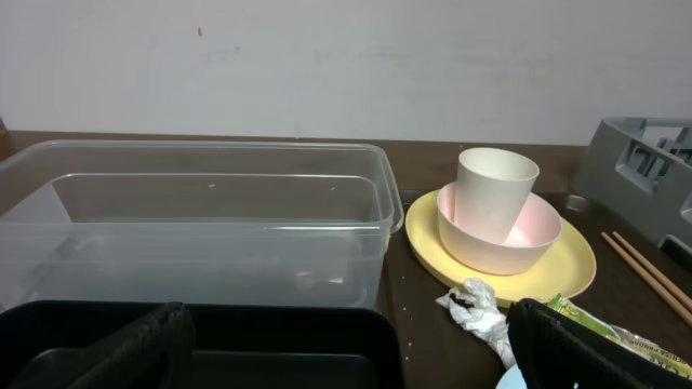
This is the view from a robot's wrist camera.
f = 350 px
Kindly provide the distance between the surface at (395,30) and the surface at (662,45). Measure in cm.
~41.6 cm

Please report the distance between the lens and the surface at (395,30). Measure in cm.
Around 51.0 cm.

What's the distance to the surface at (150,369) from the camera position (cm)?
The depth is 8.3 cm.

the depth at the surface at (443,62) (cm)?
Close to 53.5 cm.

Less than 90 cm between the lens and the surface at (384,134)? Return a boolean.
True

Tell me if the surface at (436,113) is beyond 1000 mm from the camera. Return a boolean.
False

